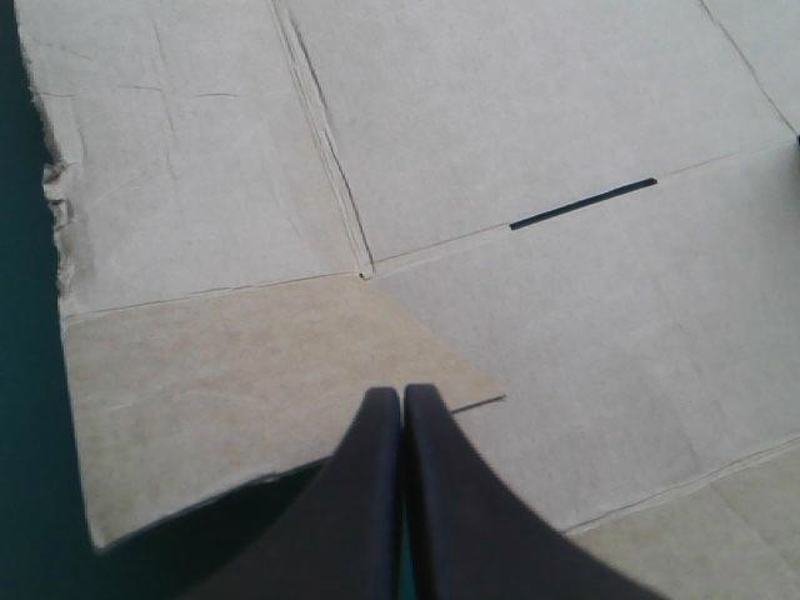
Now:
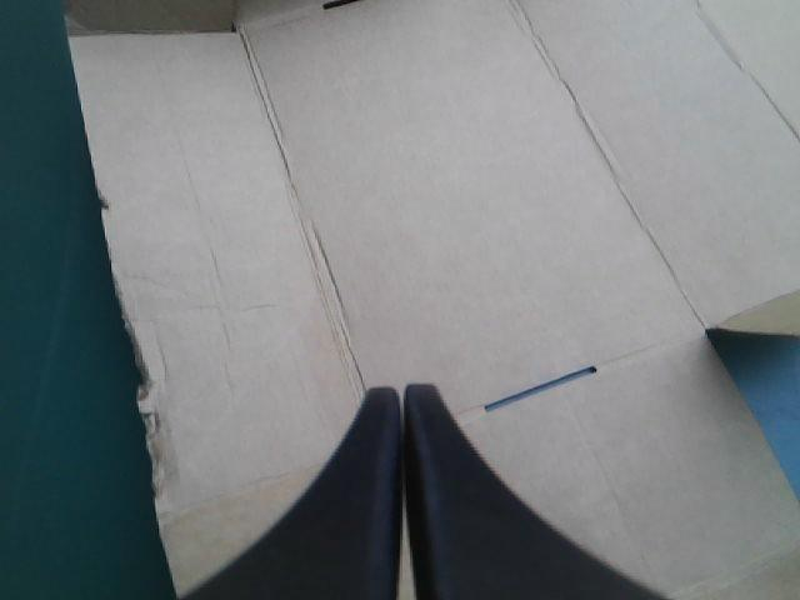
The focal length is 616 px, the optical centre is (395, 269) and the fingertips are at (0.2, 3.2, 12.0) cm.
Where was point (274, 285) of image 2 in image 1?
[236, 73]
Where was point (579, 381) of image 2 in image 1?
[634, 196]
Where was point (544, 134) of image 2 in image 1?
out of view
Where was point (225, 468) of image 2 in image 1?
[162, 270]
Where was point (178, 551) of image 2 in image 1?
[82, 353]
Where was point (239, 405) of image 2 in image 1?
[184, 201]
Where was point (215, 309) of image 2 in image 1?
[156, 91]
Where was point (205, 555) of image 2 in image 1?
[121, 358]
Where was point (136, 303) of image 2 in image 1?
[50, 74]
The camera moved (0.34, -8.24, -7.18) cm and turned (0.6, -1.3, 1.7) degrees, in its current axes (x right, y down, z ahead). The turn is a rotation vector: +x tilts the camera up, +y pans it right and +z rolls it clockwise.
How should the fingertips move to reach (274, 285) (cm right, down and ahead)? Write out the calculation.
Match in image 1: (236, 73)
Lens distortion: small
Without the rotation = (236, 73) rotated by (-0.6, 1.3, -1.7) degrees = (246, 86)
Shift in y = 86 - 285 = -199 px
Pixels from centre = 86 - 269 = -183 px
Depth = (focal length · move down - pixels from centre · move ahead) / shift = (616 · (-8.24) - (-183) · (-7.18)) / (-199) = (-5075.84 - 1313.94) / (-199) = -6389.78 / (-199) = 32.1 cm
Right of the camera = (x - centre x) · depth / focal length = (274 - 395) · 32.1 / 616 = -6.3 cm
Down from the camera = (y - centre y) · depth / focal length = (285 - 269) · 32.1 / 616 = 0.8 cm
From the fingertips = (right, down, depth) - fingertips = (-6.3, 0.8, 32.1) - (0.2, 3.2, 12.0) = (-6.5, -2.4, 20.1) cm
Between the fingers? no
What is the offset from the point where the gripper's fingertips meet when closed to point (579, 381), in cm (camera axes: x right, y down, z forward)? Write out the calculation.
Match in image 1: (634, 196)
Lens distortion: small
Without the rotation = (634, 196) rotated by (-0.6, 1.3, -1.7) degrees = (648, 195)
Shift in y = 195 - 381 = -186 px
Pixels from centre = 195 - 269 = -74 px
Depth = (focal length · move down - pixels from centre · move ahead) / shift = (616 · (-8.24) - (-74) · (-7.18)) / (-186) = (-5075.84 - 531.32) / (-186) = -5607.16 / (-186) = 30.1 cm
Right of the camera = (x - centre x) · depth / focal length = (579 - 395) · 30.1 / 616 = 9.0 cm
Down from the camera = (y - centre y) · depth / focal length = (381 - 269) · 30.1 / 616 = 5.5 cm
From the fingertips = (right, down, depth) - fingertips = (9.0, 5.5, 30.1) - (0.2, 3.2, 12.0) = (8.8, 2.3, 18.1) cm
Between the fingers? no
